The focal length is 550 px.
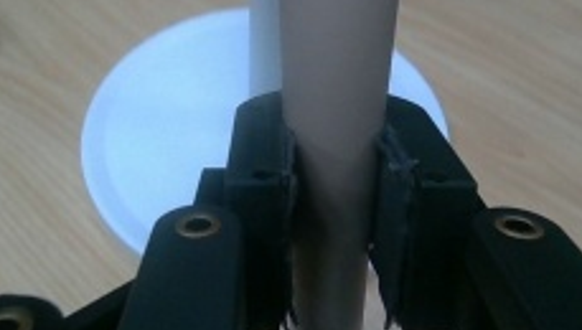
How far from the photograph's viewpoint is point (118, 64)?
34.4 cm

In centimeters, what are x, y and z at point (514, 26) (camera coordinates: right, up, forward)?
(16.3, 10.1, 40.1)

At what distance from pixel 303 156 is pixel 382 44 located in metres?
0.02

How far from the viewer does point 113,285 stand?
0.881 feet

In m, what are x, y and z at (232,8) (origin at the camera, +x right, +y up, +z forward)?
(-0.044, 0.117, 0.403)

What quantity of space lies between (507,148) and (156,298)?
1.009 ft

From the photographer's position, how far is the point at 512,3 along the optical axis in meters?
0.42

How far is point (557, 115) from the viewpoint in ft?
1.15

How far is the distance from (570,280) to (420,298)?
0.02m

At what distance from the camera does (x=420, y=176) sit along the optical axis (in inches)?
3.01

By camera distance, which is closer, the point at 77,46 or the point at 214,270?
the point at 214,270

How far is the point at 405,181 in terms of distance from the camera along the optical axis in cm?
7.8

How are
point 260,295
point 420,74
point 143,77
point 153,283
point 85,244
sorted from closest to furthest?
point 153,283, point 260,295, point 85,244, point 143,77, point 420,74

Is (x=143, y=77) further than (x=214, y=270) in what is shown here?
Yes

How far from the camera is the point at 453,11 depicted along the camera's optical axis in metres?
0.41

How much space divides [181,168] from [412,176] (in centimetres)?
23.4

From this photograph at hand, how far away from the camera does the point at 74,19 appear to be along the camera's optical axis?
0.39m

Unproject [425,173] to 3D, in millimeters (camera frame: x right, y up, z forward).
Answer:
(18, -1, 77)

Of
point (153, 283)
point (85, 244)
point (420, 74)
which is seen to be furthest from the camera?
point (420, 74)

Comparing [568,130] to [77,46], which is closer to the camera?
[568,130]

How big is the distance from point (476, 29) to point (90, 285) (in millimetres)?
308

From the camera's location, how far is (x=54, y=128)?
1.073ft

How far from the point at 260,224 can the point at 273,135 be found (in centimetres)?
1.5
